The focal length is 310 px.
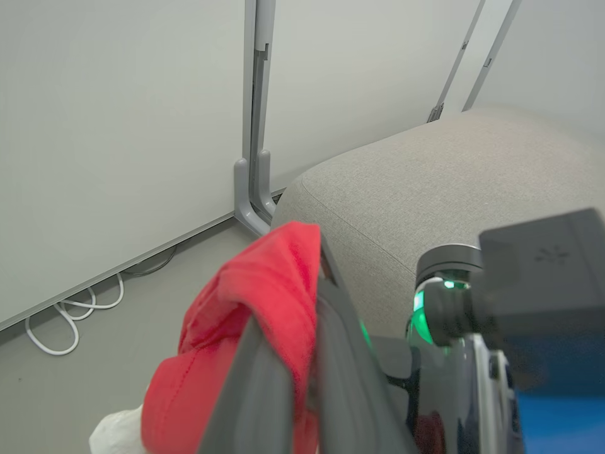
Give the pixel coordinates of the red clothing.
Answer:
[261,296]

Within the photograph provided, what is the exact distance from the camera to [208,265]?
32.28 inches

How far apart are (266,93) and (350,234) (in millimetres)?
423

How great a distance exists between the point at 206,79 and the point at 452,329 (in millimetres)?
640

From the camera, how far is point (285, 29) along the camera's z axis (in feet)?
2.111

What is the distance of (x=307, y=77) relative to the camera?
771mm

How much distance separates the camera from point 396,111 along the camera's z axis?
1.214 meters

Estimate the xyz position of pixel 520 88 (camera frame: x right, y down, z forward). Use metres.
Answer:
(0.879, -0.559, 1.177)

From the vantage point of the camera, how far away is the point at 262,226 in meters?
0.848

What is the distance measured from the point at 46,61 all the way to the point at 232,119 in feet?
1.118

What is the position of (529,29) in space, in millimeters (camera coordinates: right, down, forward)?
(858, -745, 1078)

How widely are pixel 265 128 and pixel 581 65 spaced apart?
3.749ft

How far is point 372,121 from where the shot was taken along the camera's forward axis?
1.127 m

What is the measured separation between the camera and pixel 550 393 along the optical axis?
0.065 meters

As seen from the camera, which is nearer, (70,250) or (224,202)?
(70,250)

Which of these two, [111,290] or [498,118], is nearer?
[111,290]

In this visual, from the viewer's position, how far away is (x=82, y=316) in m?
0.668

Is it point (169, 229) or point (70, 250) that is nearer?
point (70, 250)
